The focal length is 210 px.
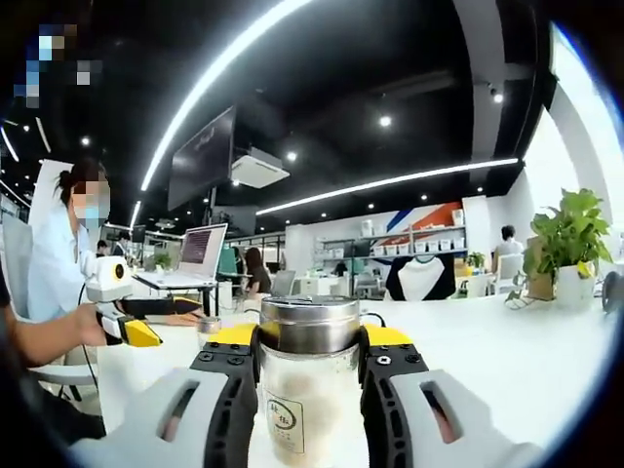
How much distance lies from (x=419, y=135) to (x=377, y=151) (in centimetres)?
85.5

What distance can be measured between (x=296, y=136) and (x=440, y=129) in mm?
2353

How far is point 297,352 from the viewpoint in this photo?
81 millimetres

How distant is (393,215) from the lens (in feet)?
17.375

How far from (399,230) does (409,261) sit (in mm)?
4237

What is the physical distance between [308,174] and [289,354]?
440.7 cm

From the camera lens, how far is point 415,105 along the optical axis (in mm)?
2126

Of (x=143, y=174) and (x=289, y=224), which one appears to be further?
(x=289, y=224)

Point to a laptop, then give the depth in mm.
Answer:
[202, 251], 809 mm

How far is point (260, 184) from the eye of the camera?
12.380ft

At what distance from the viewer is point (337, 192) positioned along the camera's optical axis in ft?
13.948

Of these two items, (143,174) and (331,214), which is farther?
(331,214)

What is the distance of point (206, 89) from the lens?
1441 mm

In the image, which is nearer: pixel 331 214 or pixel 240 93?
pixel 240 93

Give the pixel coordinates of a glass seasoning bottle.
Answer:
(309, 399)

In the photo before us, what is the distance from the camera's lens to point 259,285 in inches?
91.87

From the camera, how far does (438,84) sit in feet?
5.377

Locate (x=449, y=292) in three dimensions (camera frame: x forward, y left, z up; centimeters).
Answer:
(85.6, -72.7, -30.3)

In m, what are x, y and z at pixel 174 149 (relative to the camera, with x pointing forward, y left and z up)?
(3.041, 2.563, 1.590)
